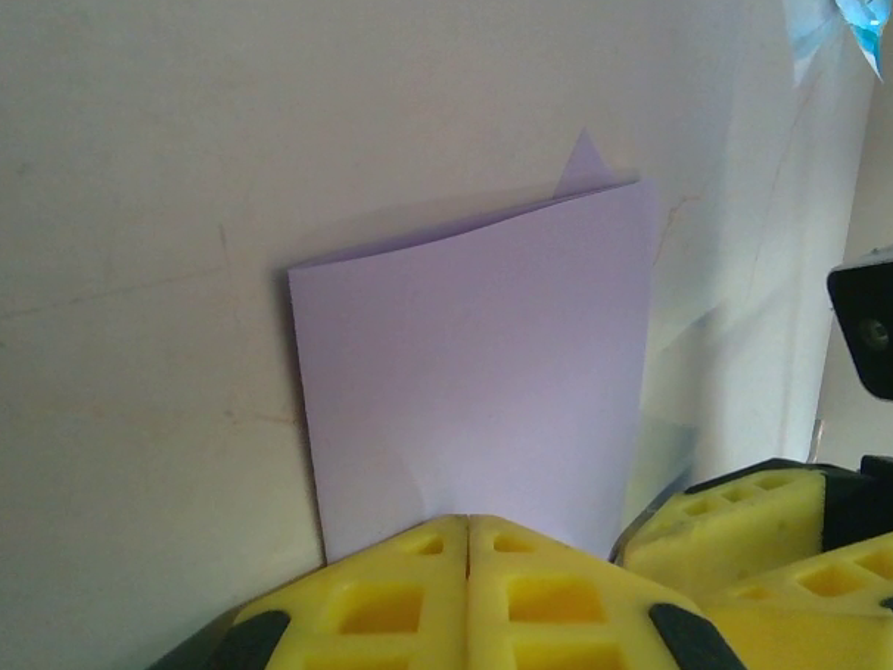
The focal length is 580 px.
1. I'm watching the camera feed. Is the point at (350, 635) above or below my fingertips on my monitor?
below
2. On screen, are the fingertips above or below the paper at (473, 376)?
below
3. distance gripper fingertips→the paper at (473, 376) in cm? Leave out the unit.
2.7
